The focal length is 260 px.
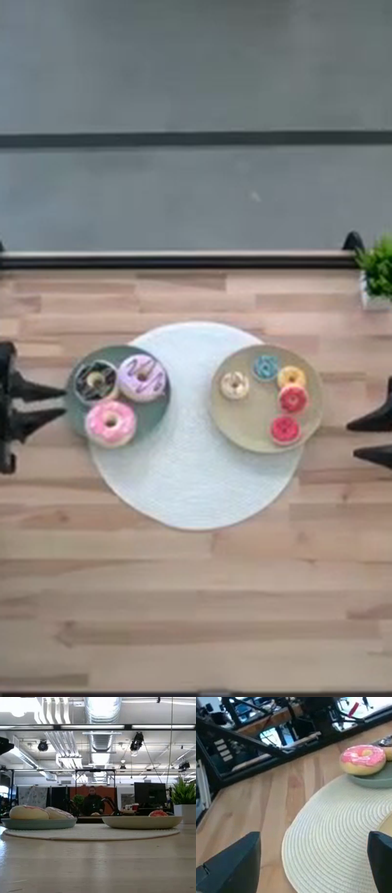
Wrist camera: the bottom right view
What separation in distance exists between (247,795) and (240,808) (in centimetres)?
6.6

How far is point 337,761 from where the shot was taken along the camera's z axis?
604 millimetres

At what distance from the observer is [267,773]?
0.74 m

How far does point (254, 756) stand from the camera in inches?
34.37

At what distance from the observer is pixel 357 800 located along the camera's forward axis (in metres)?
0.42

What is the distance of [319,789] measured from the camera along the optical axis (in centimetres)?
51.5

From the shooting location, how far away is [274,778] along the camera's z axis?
678 mm

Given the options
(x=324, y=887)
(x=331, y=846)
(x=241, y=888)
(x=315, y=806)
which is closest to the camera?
(x=241, y=888)

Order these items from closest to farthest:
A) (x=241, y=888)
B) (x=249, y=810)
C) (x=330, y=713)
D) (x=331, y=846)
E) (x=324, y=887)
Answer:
1. (x=241, y=888)
2. (x=324, y=887)
3. (x=331, y=846)
4. (x=249, y=810)
5. (x=330, y=713)

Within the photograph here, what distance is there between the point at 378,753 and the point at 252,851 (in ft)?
1.35

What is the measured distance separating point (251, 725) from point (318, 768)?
129.6cm

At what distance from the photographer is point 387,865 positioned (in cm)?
9.1

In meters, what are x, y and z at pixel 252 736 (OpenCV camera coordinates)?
(-0.287, -0.407, 1.814)

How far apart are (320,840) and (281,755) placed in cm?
43.7

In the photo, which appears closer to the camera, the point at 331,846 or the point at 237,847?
the point at 237,847

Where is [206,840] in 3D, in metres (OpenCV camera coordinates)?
(-0.179, 0.094, 0.524)

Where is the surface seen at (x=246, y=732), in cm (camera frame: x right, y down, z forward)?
(-32.8, -43.6, 179.8)

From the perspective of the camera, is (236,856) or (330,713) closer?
(236,856)

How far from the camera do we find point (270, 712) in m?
1.82

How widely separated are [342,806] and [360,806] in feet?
0.11

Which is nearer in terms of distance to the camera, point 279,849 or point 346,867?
point 346,867

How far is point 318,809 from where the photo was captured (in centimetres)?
44.6

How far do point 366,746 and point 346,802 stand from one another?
0.13m
